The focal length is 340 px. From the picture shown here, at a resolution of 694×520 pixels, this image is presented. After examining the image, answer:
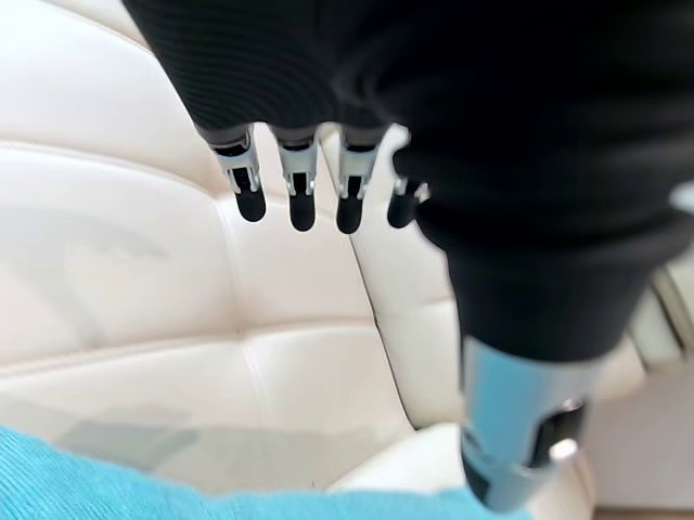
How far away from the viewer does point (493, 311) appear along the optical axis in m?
0.060

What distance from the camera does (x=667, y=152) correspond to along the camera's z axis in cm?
4.6

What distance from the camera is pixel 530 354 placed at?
0.061 meters

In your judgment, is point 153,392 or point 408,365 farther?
point 408,365

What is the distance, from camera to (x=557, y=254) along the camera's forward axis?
0.052 m

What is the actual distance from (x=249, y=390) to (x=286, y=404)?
0.154 feet

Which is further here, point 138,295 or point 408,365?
point 408,365

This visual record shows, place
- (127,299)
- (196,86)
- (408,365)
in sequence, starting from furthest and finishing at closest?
(408,365)
(127,299)
(196,86)

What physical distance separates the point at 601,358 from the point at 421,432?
1.685ft

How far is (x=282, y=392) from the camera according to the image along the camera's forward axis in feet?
1.165

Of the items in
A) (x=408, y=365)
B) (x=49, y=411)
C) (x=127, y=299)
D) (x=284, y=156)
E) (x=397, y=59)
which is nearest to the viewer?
(x=397, y=59)

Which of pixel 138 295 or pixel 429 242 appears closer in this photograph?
pixel 429 242

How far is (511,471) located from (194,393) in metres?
0.273

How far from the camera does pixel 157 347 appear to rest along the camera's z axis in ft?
0.905

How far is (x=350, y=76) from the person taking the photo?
0.204 ft

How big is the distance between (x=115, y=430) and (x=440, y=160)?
28.2cm

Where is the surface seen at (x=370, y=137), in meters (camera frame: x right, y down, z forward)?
(0.005, -0.045, 0.108)

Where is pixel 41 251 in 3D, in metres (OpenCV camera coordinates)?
(-0.225, -0.020, 0.245)

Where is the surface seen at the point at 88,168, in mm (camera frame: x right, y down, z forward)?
(-225, -94, 288)

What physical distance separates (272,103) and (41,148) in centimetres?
30.6

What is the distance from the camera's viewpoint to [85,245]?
265 millimetres

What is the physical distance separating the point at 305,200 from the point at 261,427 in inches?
9.44

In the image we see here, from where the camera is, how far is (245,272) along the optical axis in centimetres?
37.4
